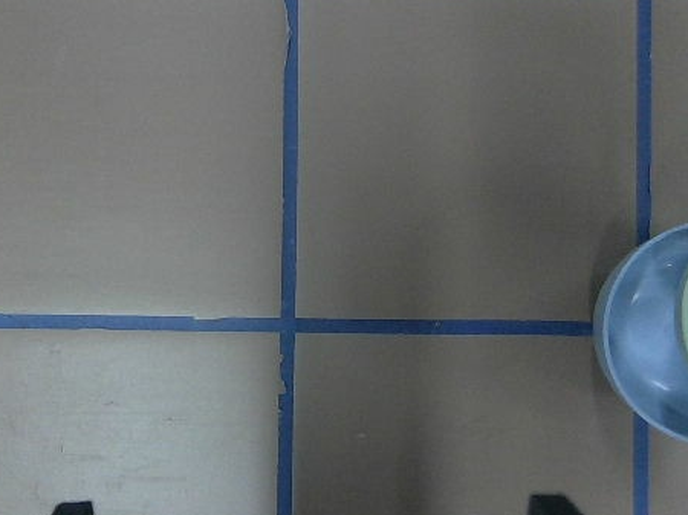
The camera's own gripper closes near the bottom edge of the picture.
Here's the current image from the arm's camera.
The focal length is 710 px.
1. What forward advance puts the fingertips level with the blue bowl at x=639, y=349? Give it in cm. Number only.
31.4
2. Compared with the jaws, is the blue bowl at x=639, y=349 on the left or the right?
right
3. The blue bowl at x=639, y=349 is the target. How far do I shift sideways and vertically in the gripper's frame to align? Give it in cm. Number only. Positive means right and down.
(24.5, 3.8)
